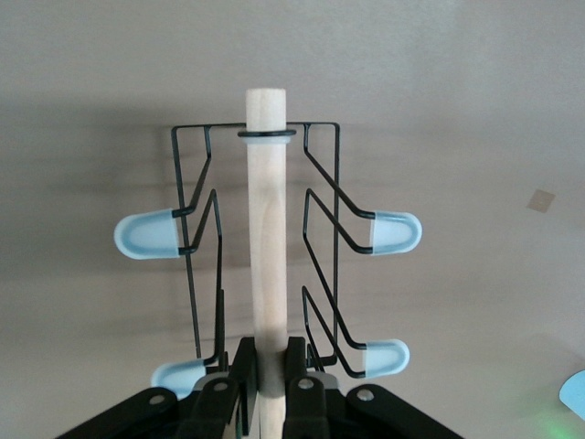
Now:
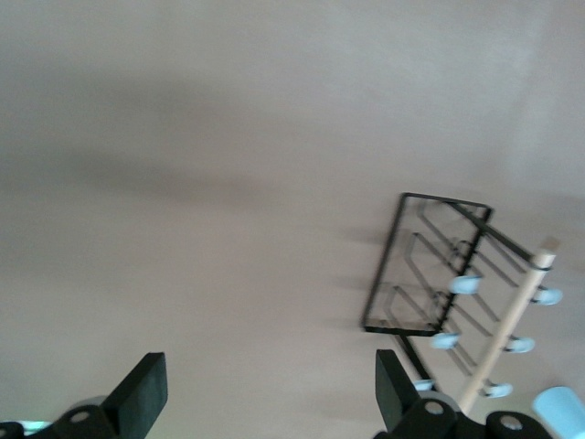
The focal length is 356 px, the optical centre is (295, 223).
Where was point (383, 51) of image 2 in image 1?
out of view
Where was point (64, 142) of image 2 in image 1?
out of view
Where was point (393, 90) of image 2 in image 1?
[271, 27]
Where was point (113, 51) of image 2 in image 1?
out of view
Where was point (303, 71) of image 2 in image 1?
[130, 23]
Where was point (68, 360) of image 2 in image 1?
out of view
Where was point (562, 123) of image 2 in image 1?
[521, 33]
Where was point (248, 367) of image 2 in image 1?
hidden
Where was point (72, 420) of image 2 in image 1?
on the gripper
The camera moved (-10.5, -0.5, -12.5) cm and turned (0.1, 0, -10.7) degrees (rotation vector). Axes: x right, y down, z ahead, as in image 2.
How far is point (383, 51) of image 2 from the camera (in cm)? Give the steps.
In image 1: out of view, so can't triangulate
Depth ≈ 39.6 cm
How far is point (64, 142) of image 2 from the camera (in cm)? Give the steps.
In image 1: out of view, so can't triangulate
Depth ≈ 40.0 cm
